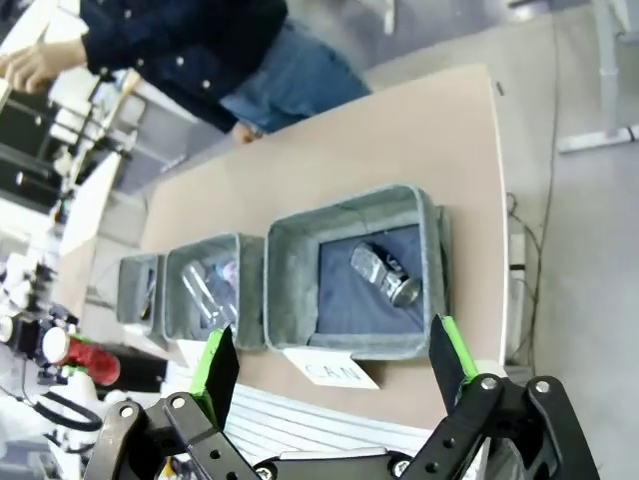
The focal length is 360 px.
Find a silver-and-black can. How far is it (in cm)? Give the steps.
Location: (371, 260)
Edge pixels: (357, 247), (413, 299)
Apparent span = sqrt((413 - 357)^2 + (299 - 247)^2) = 76 px
Actual span ≈ 11.6 cm
Distance from the camera = focal length * actual span / apparent span = 360 * 11.6 / 76 = 54.9 cm
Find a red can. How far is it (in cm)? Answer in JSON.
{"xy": [63, 349], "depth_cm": 39.2}
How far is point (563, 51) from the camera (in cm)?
120.6
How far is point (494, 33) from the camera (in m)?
1.49
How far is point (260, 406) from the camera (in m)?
0.79
